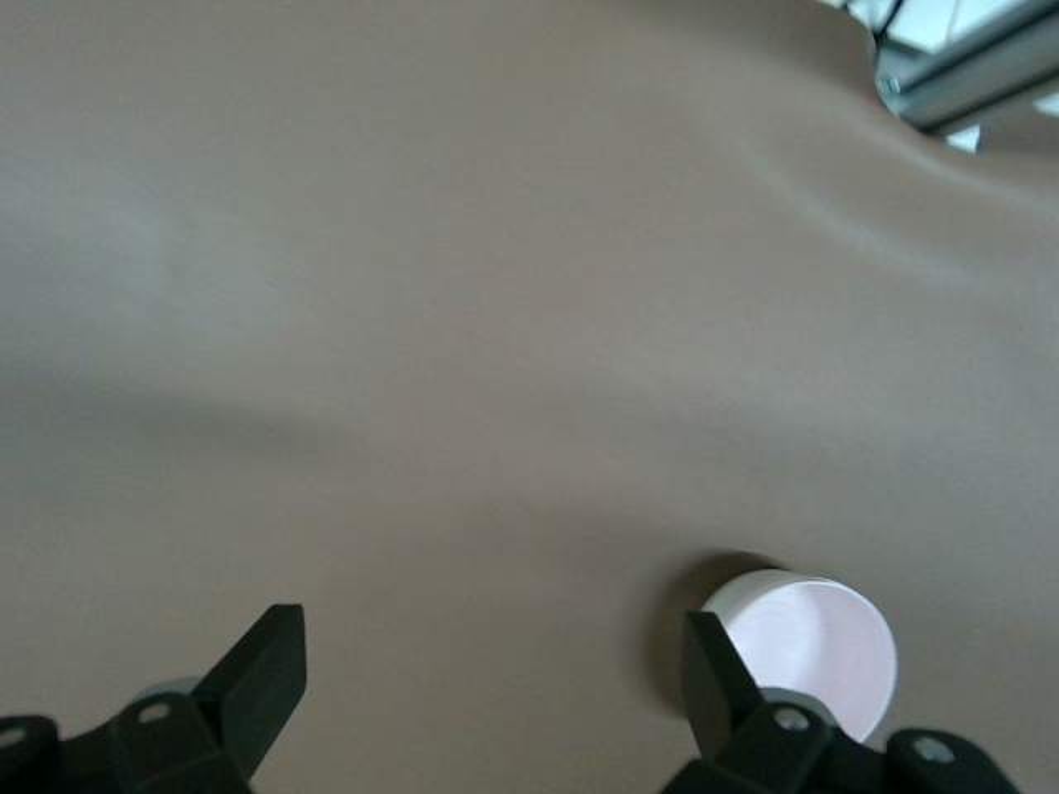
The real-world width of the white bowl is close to 0.072 meters.
